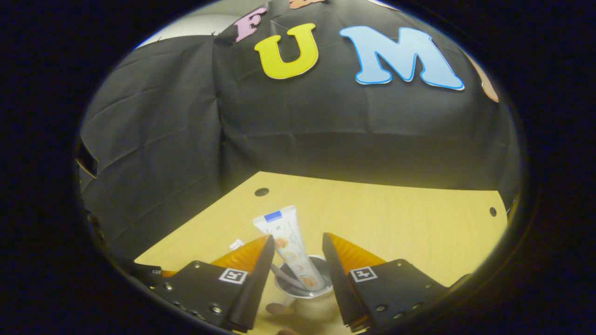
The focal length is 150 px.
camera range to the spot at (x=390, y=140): 38.5 cm
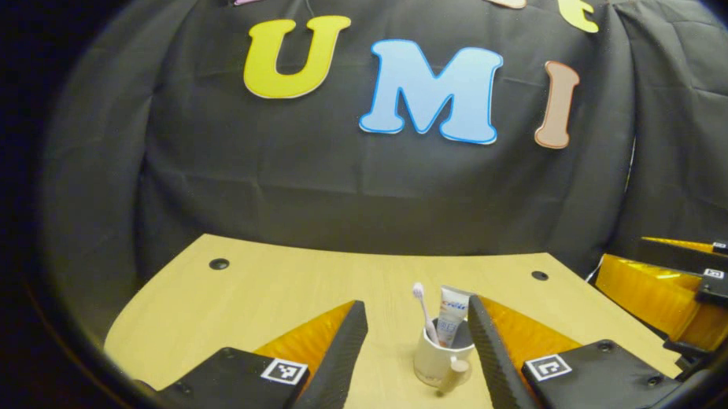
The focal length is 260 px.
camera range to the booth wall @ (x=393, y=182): 64.2 cm
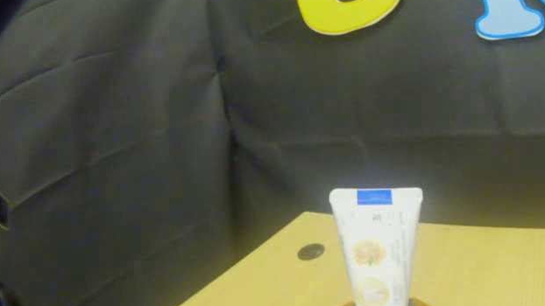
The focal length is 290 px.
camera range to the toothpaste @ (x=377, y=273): 10.3 cm
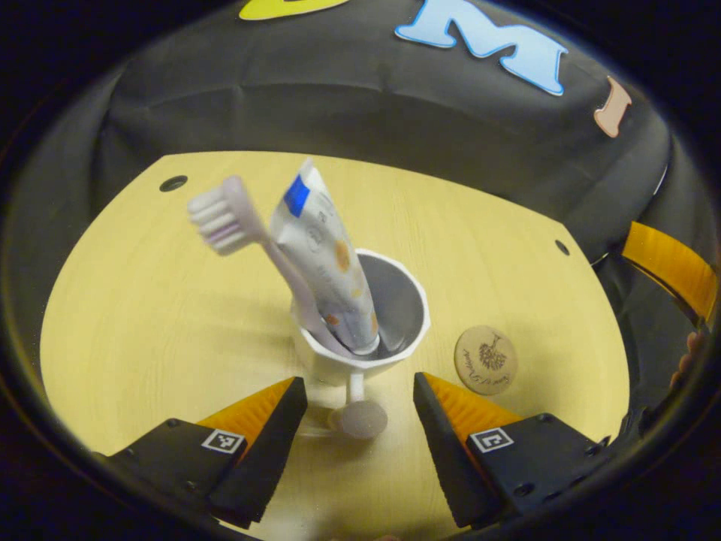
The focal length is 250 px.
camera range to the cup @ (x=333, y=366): 12.9 cm
